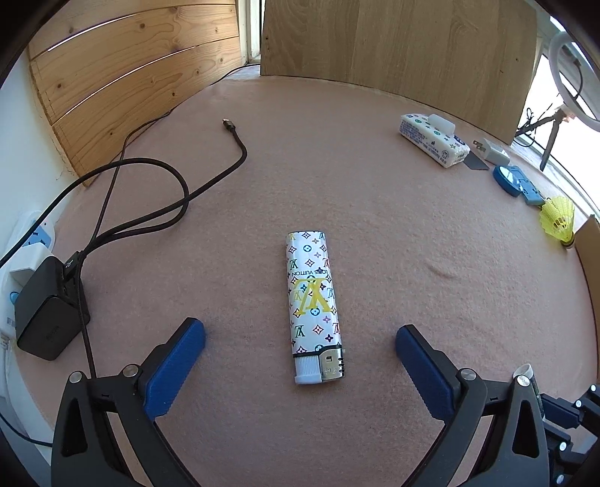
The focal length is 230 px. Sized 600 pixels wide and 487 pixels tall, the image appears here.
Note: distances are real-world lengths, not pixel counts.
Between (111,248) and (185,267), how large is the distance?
0.246ft

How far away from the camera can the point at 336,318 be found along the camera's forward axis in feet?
0.35

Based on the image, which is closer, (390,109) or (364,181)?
(364,181)

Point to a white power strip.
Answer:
(24,251)

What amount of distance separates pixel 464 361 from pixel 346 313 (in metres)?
0.08

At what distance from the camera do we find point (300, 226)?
146mm

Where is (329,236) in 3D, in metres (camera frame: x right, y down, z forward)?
(0.017, -0.012, 0.143)

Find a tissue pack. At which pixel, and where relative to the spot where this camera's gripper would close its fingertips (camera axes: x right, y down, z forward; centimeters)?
(433,139), offset (13.7, -15.5, 5.8)

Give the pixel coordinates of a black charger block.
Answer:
(45, 322)

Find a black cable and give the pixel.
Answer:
(185, 193)

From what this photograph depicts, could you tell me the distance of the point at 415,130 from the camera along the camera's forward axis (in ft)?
0.66

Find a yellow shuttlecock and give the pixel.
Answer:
(558, 219)

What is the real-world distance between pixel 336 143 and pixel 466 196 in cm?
13.8

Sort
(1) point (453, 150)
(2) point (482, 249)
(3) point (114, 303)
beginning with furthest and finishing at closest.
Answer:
(1) point (453, 150) → (2) point (482, 249) → (3) point (114, 303)

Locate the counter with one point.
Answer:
(412,232)

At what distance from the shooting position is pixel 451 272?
13.2 cm

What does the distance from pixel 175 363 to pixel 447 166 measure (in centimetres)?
27.1

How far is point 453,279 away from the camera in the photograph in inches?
5.10

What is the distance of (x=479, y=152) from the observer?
0.786 ft

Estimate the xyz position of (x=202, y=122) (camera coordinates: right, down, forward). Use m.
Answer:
(-0.118, -0.159, 0.225)

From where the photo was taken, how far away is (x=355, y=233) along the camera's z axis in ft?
0.47

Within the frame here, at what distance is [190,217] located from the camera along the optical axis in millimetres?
147

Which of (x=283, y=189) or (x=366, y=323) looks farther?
(x=283, y=189)
